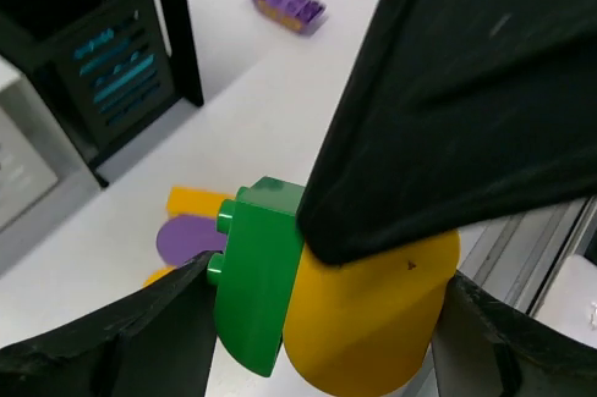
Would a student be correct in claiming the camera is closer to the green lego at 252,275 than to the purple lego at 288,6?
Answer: yes
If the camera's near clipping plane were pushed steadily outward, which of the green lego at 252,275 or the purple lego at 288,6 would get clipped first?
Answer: the green lego
